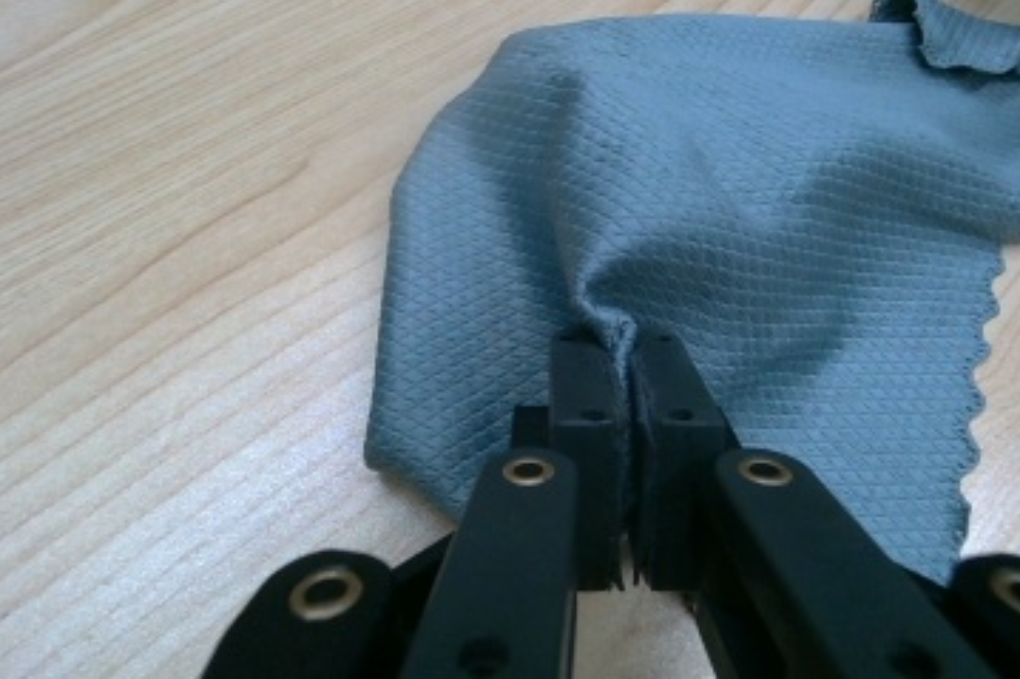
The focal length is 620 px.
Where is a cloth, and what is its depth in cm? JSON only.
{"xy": [751, 186], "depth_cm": 11.8}
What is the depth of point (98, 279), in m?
0.135
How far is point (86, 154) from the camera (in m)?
0.151
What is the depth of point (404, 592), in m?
0.064
